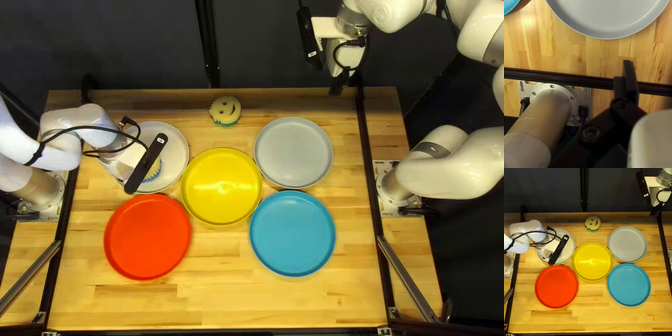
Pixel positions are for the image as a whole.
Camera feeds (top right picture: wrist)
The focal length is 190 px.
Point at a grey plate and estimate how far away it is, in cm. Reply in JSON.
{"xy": [605, 4], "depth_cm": 36.6}
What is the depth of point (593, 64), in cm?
43.3
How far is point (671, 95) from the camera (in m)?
0.43
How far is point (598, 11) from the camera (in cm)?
37.2
